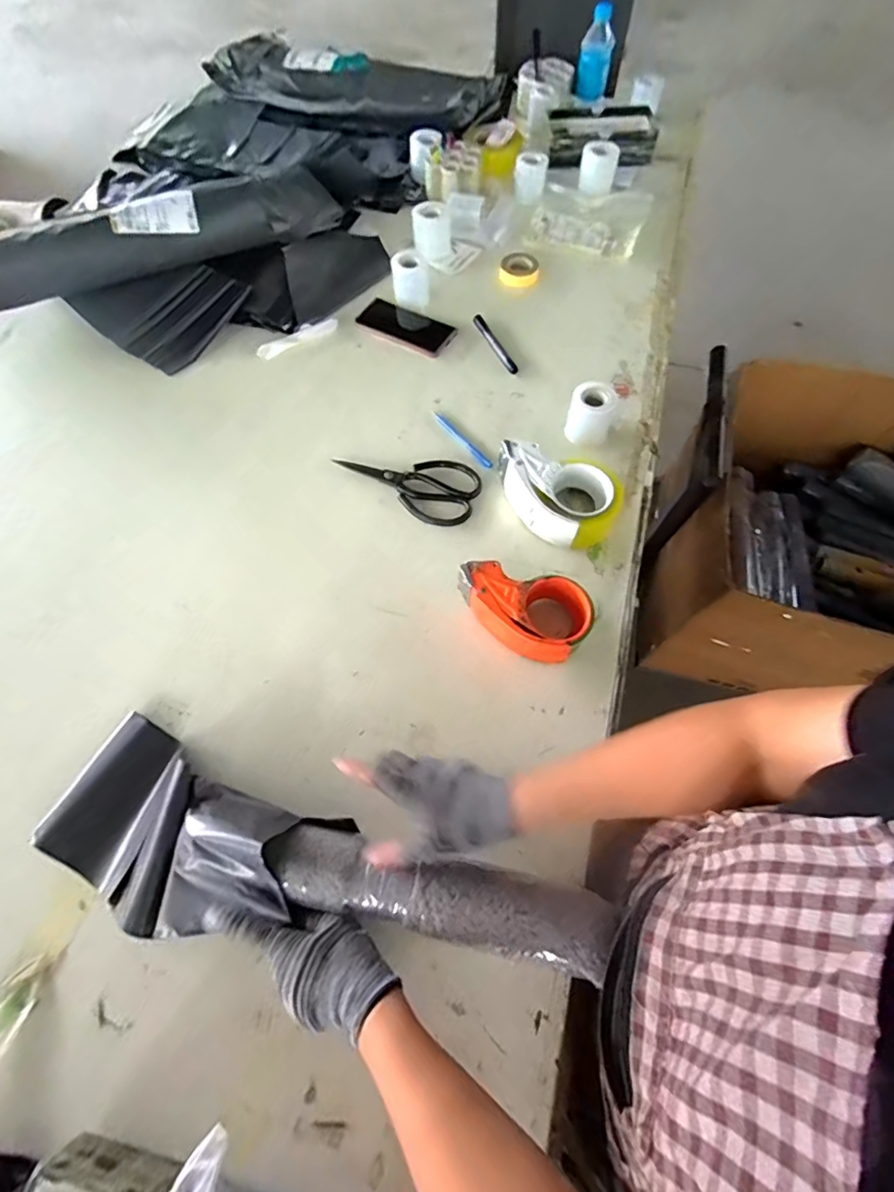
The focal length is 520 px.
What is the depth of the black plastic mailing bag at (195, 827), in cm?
49.2
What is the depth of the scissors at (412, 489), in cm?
73.1
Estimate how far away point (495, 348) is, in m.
0.838
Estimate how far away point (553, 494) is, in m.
0.654
